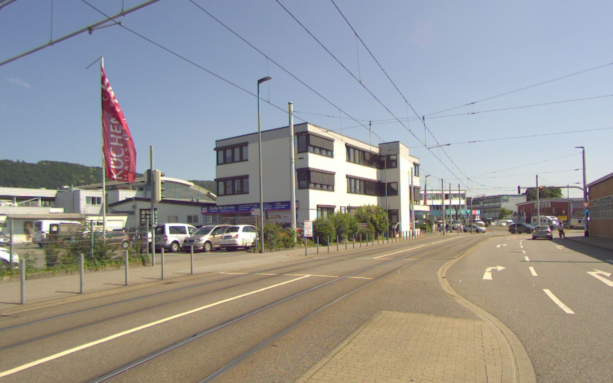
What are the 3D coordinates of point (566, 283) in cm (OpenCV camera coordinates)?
(664, 228, 1049)

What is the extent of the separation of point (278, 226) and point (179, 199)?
96.8 feet

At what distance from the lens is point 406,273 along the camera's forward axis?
39.6 ft

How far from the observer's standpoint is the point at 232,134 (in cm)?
4513

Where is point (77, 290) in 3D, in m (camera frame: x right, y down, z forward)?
(-5.42, 2.24, 9.17)

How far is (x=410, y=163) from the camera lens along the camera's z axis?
2434 inches

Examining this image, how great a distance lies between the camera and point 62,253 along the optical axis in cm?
1218

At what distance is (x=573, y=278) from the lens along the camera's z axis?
446 inches

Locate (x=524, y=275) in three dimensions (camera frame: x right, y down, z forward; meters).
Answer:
(6.34, 2.38, 11.90)

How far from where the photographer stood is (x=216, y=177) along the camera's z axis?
1819 inches

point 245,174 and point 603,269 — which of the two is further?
point 245,174

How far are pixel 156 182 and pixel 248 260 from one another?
4.83 metres

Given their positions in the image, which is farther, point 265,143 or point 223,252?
point 265,143

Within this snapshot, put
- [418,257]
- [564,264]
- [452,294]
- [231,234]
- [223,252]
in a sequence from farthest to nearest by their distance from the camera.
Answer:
1. [231,234]
2. [223,252]
3. [418,257]
4. [564,264]
5. [452,294]

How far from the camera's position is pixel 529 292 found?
9312 millimetres

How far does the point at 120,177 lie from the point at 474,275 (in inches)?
504

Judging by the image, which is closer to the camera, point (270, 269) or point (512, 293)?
point (512, 293)

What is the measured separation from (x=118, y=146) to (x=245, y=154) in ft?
95.4

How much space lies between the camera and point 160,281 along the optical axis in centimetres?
1120

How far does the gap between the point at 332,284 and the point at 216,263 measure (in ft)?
22.3

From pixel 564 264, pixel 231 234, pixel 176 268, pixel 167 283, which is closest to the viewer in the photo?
pixel 167 283

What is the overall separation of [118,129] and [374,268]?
10.6 metres

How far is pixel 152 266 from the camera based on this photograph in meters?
13.7
